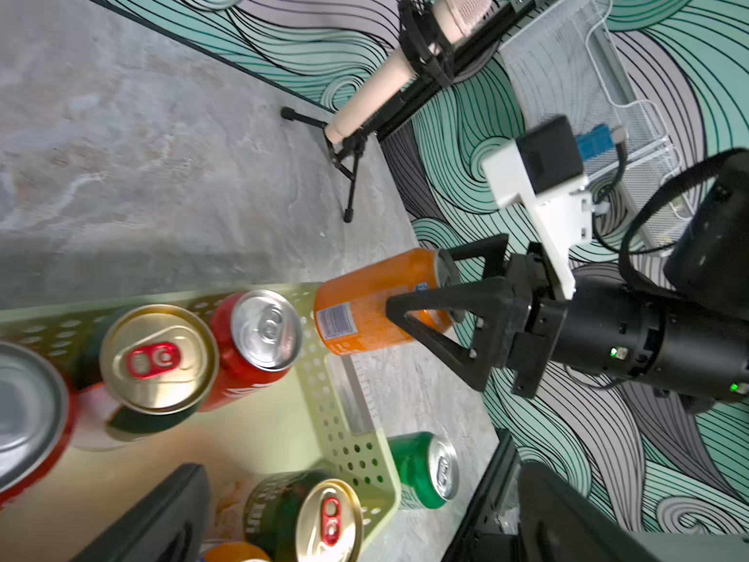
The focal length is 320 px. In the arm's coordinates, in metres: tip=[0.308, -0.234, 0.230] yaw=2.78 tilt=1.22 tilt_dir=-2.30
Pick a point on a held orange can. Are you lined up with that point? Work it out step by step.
Held orange can: at (370, 301)
Where the gripper would land if lowered straight down: (139, 509)
Gap right in the picture ≈ 0.076 m
Gap up in the picture ≈ 0.125 m
Picture right, in the arm's axes = (cos(yaw), sin(yaw)) = (cos(2.78), sin(2.78)) = (-0.935, 0.354)
Picture up, in the arm's axes = (-sin(yaw), cos(yaw)) = (-0.354, -0.935)
Move = gap right · picture right + gap up · picture up = 0.076 · (-0.935, 0.354) + 0.125 · (-0.354, -0.935) = (-0.115, -0.090) m
New position = tip + move = (0.308, -0.234) + (-0.115, -0.090) = (0.193, -0.324) m
Length of the move = √((-0.115)² + (-0.090)²) = 0.146 m
Lined up (within 0.02 m)? 0.146 ≥ 0.02, so no
